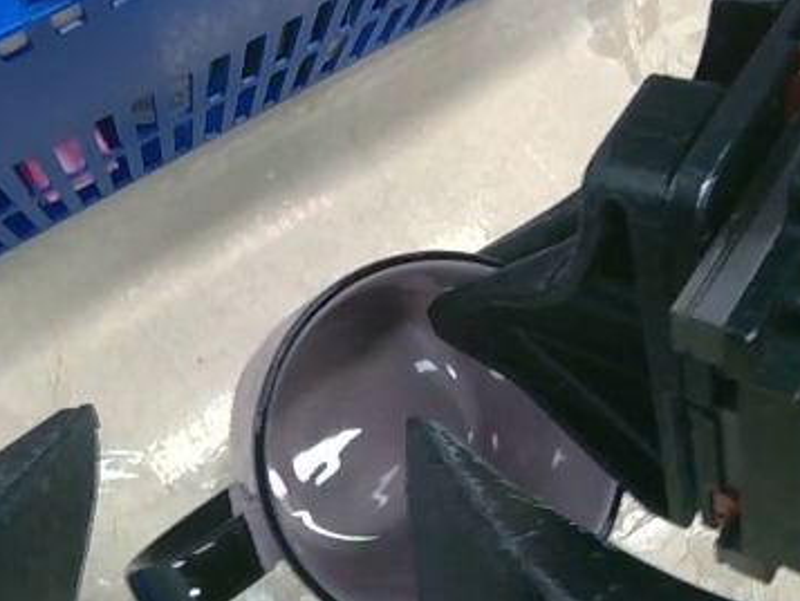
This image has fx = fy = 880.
Along the direction of approach, how far does the mug lie ahead of the tips?
6.2 centimeters

Work out how far left or right the mug is from the claw.
right by 1.8 centimeters

